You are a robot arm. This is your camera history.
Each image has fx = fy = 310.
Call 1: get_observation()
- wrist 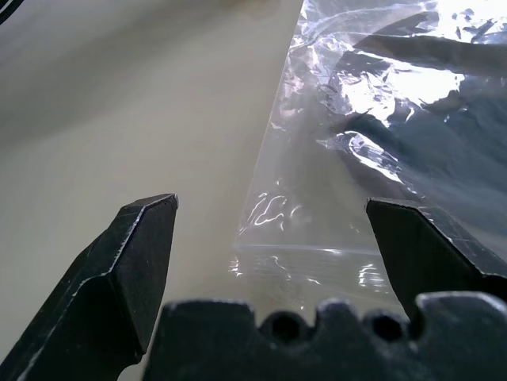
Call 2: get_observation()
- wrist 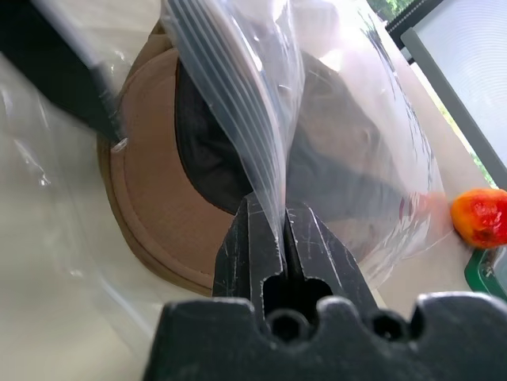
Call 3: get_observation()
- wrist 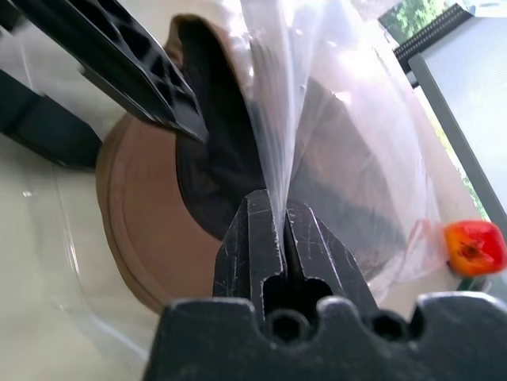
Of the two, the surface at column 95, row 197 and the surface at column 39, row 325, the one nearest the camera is the surface at column 39, row 325.
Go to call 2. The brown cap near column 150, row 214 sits 15.7 centimeters from the camera.
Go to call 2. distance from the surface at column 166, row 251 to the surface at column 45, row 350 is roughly 6.0 centimeters
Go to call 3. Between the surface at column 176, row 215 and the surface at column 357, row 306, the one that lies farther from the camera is the surface at column 176, row 215.
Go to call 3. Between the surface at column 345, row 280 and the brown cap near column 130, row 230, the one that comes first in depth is the surface at column 345, row 280.
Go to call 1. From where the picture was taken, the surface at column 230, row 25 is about 29.3 centimeters away.
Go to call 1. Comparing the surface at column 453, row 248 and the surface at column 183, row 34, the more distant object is the surface at column 183, row 34.
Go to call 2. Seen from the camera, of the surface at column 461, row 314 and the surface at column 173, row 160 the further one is the surface at column 173, row 160.
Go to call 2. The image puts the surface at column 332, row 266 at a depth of 6.6 centimeters.
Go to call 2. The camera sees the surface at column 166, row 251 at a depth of 15.3 centimeters.
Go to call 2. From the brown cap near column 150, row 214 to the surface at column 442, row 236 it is 30.0 centimeters.
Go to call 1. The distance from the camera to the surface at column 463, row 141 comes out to 17.4 centimeters.
